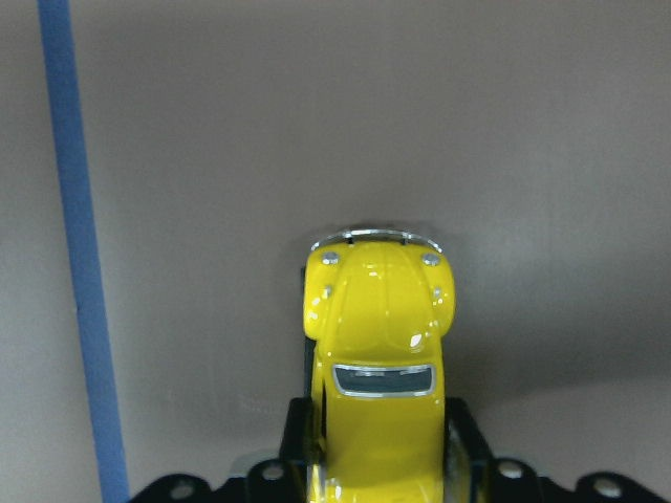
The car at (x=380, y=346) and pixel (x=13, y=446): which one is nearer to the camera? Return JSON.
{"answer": "car at (x=380, y=346)"}
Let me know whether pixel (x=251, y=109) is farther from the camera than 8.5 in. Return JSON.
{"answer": false}
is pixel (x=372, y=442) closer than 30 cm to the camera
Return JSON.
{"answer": true}
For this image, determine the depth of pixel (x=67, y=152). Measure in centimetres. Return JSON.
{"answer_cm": 16}
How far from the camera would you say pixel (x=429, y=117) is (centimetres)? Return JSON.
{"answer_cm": 16}
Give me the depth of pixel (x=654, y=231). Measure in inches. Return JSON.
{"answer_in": 7}
